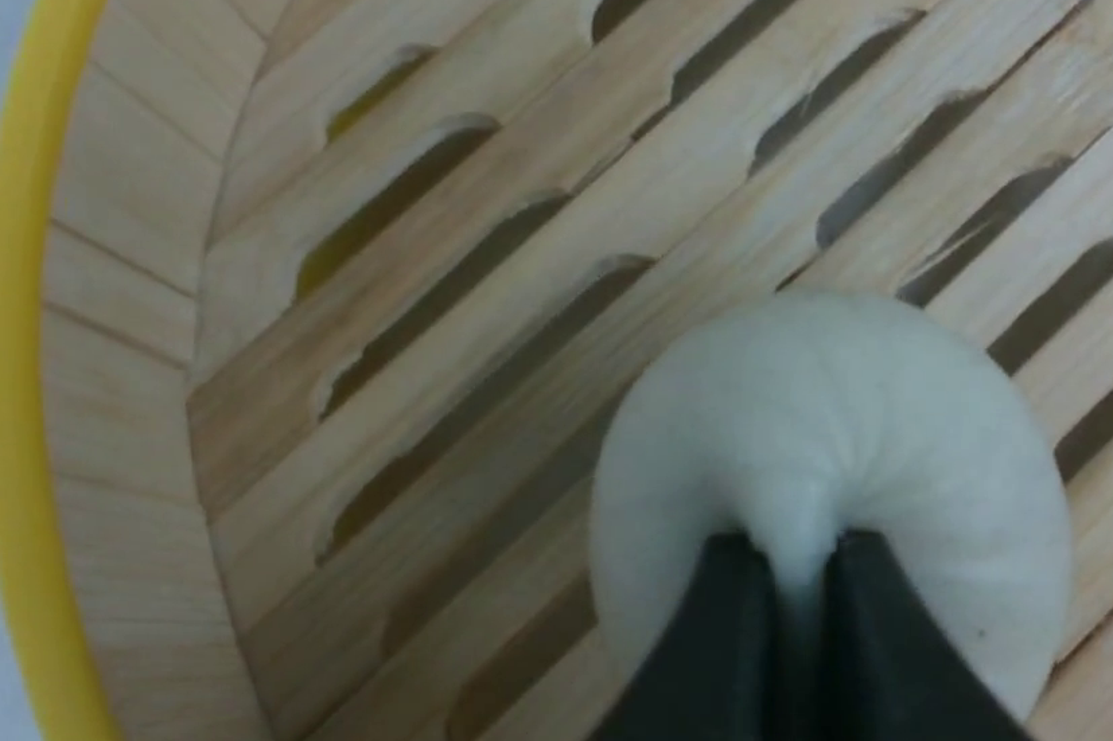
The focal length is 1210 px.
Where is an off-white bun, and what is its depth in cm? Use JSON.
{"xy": [818, 424], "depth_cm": 12.2}
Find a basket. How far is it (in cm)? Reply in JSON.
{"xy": [495, 84], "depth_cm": 16.8}
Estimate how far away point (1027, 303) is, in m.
0.159
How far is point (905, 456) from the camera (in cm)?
12.2
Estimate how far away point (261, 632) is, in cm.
15.1
